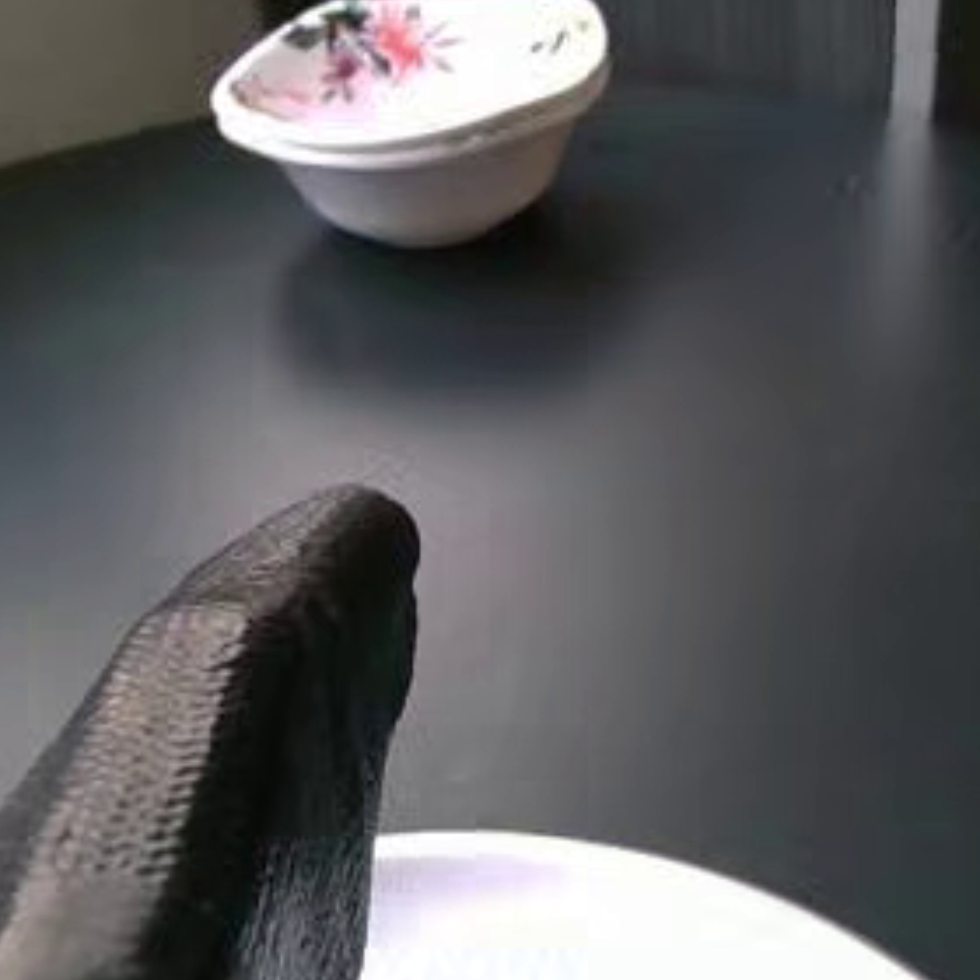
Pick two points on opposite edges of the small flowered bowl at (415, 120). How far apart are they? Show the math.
True size ≈ 11.7 cm
Endpoints: (215, 120), (579, 120)
Apparent size = 579 - 215 = 364 px
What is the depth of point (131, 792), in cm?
6.3
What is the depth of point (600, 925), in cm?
20.7
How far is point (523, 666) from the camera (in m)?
0.30
